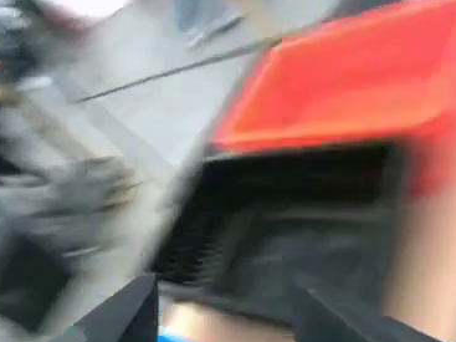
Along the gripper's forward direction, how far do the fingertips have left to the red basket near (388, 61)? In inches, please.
about 9.2 inches

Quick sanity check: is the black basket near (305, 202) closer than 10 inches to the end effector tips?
yep

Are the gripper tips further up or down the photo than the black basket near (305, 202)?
down

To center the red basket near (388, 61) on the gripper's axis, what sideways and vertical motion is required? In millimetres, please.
144 millimetres to the right, then 69 millimetres up

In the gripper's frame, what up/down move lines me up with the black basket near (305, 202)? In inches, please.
1.0 inches down

